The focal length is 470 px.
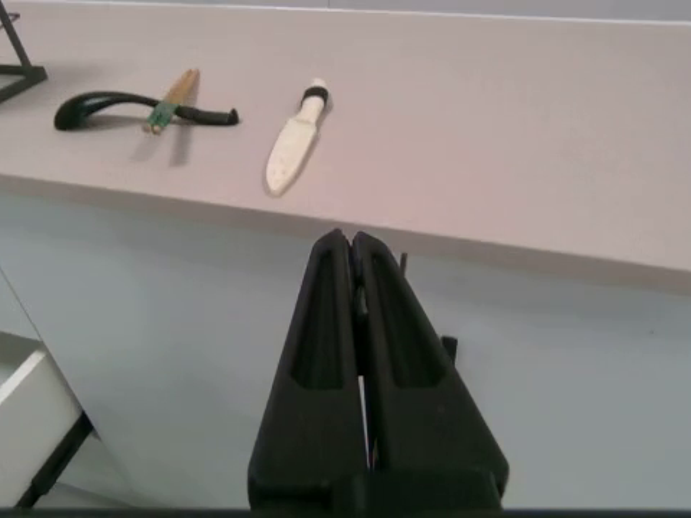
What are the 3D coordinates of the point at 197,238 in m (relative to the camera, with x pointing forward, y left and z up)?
(0.343, 0.111, 0.015)

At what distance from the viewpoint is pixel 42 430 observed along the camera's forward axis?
555mm

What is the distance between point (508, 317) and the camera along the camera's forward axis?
13.44 inches

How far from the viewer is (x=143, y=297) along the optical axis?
0.413 metres

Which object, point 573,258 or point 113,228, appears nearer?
point 573,258

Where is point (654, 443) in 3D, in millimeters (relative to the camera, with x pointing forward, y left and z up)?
(406, -259, -156)

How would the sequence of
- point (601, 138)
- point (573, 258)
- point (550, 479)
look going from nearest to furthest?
point (573, 258) < point (601, 138) < point (550, 479)

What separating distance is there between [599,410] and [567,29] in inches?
21.13

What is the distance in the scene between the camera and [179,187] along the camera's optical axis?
1.058ft

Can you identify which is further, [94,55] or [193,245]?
[94,55]

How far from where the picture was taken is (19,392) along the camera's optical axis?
0.513 m

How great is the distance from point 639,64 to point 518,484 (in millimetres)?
493

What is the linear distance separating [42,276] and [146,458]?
377mm

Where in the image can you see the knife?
(295, 133)

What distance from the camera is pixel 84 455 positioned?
73.1 centimetres

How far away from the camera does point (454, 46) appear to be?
588 mm

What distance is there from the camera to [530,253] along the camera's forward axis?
0.952 feet

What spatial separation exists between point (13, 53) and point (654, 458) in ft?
2.623
